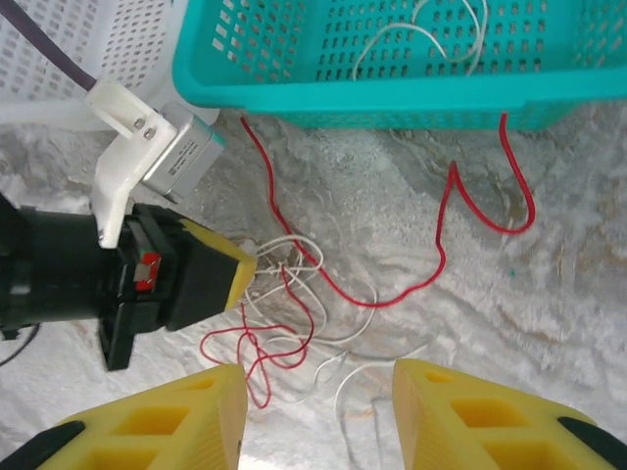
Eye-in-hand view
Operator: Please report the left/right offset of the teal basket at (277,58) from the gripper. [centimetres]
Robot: 3cm to the left
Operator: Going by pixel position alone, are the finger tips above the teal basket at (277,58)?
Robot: no
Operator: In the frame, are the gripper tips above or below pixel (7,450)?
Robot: above
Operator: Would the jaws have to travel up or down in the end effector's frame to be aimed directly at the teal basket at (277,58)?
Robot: up
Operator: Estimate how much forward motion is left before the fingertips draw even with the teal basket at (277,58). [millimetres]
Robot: 263mm
